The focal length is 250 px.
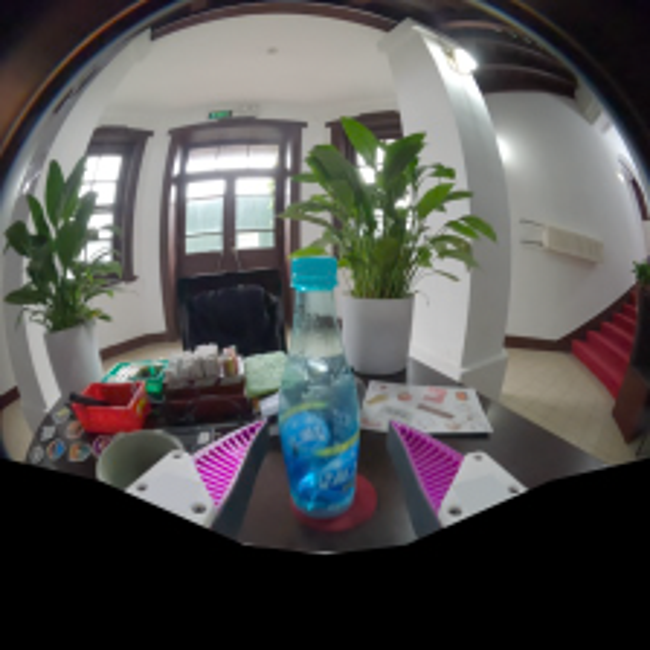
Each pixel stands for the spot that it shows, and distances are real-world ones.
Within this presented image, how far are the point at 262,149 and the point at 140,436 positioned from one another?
4005 millimetres

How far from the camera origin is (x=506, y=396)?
1.52 m

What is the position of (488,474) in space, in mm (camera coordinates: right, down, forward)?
(62, 58, 68)

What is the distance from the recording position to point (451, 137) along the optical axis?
0.87m

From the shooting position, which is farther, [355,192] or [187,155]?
[187,155]

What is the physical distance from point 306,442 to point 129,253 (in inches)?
144.94

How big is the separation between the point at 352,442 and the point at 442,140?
138.8 centimetres

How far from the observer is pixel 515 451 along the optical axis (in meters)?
0.24

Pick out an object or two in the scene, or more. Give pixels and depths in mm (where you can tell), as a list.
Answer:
- clear plastic bottle (317,407)
- dark table (494,436): 281 mm
- red tray (114,419)
- white pot (378,326): 479 mm

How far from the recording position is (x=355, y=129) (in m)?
0.43

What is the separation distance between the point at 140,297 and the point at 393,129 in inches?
164.91

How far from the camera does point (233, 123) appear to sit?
242.1 cm

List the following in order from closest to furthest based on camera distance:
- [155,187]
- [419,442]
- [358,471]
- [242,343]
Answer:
1. [419,442]
2. [358,471]
3. [242,343]
4. [155,187]

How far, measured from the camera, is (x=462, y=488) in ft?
0.21

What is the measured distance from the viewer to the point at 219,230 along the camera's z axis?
3.23 m

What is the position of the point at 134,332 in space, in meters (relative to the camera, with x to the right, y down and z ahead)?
(-2.721, 0.123, 2.830)

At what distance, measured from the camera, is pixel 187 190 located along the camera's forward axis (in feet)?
9.40

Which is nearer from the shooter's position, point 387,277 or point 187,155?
point 387,277
